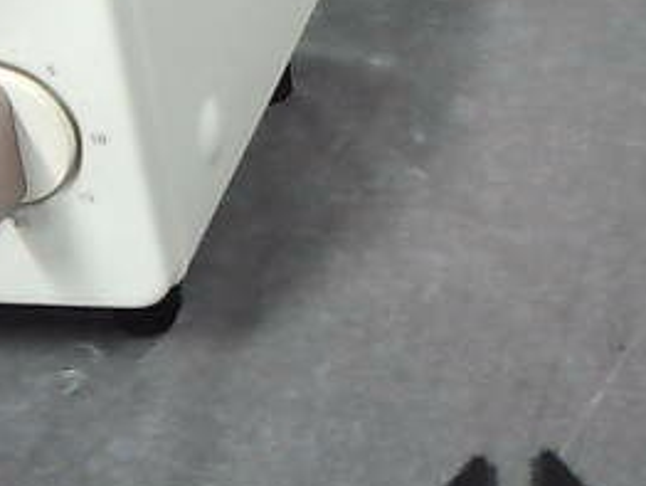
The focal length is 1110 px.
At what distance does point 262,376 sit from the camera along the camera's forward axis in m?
0.313

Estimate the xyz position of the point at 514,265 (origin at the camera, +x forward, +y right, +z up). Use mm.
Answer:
(345, 60, -7)

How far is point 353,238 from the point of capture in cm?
36.5

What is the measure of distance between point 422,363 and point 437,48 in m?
0.205

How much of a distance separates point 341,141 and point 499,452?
0.548 feet

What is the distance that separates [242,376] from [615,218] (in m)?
0.135

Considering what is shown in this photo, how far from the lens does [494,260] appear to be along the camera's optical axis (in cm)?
34.8

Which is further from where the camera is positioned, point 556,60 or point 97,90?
point 556,60

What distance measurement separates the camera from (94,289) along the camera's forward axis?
0.970 ft

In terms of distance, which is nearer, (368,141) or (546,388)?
(546,388)

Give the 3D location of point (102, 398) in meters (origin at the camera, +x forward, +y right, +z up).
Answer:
(0.311, -0.057, -0.041)

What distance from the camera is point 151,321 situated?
1.100 ft

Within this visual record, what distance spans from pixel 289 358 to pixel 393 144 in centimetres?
12.1

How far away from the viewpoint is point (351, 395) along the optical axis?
0.995 feet

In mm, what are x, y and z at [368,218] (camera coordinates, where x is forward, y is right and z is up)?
(372, 15, 8)

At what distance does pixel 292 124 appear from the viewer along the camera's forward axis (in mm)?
429

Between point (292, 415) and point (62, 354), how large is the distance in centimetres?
7.1

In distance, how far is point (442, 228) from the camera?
1.197 feet

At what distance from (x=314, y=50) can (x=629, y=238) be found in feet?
0.602

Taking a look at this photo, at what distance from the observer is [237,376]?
0.314 metres

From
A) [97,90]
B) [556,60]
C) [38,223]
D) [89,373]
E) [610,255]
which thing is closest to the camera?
[97,90]

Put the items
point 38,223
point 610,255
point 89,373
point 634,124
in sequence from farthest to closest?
point 634,124, point 610,255, point 89,373, point 38,223
